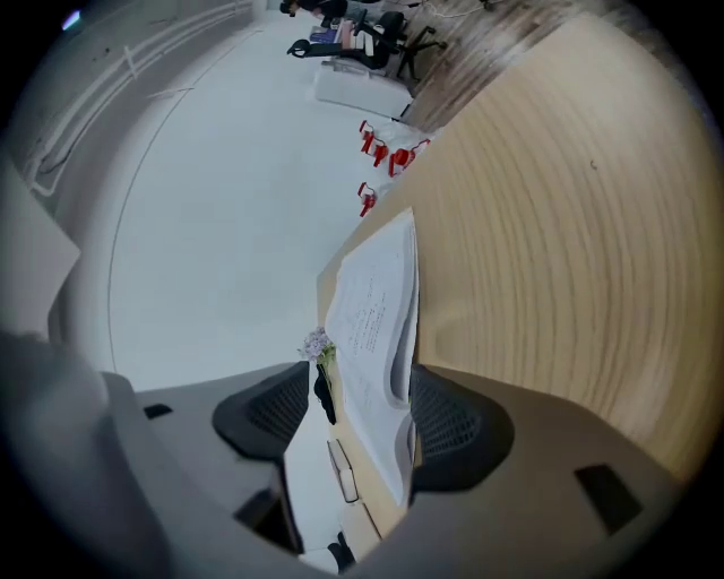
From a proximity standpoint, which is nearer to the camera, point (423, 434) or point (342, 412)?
point (423, 434)

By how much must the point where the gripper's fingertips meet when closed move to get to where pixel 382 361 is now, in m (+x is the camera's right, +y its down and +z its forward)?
(0.025, 0.015, 0.036)

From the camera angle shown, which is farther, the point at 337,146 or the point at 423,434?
the point at 337,146

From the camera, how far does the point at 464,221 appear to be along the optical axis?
103mm

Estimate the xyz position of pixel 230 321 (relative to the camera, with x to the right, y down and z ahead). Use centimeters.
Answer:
(-66.0, 18.9, 72.0)

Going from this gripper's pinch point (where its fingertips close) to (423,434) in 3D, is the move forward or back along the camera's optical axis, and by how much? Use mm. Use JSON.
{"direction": "back", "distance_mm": 37}

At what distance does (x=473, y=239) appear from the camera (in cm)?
9.8

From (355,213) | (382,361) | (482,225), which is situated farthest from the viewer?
(355,213)

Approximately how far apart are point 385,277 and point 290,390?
13.4 centimetres

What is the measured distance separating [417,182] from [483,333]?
0.140 meters

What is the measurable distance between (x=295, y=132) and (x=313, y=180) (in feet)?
1.497

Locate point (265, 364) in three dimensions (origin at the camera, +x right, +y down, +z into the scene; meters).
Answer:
(-0.497, 0.413, 0.758)

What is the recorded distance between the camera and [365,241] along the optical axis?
10.24 inches

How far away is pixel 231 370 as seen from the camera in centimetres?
69.0

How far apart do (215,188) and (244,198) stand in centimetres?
21.4

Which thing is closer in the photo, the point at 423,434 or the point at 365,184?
the point at 423,434

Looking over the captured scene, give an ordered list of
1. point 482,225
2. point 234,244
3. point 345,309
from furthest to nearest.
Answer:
point 234,244, point 345,309, point 482,225

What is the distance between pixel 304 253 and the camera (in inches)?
34.81

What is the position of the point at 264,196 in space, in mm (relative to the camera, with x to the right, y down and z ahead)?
(-558, -497, 831)

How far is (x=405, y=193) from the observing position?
166 mm

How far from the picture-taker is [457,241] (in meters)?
0.110

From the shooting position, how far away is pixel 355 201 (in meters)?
1.013

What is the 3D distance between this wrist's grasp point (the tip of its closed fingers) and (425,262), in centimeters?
9.9

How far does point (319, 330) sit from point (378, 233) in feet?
1.457

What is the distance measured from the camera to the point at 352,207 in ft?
3.290

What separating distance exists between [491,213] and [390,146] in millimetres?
858

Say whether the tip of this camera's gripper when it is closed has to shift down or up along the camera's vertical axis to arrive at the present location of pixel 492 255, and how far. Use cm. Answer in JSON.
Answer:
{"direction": "up", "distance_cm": 7.0}
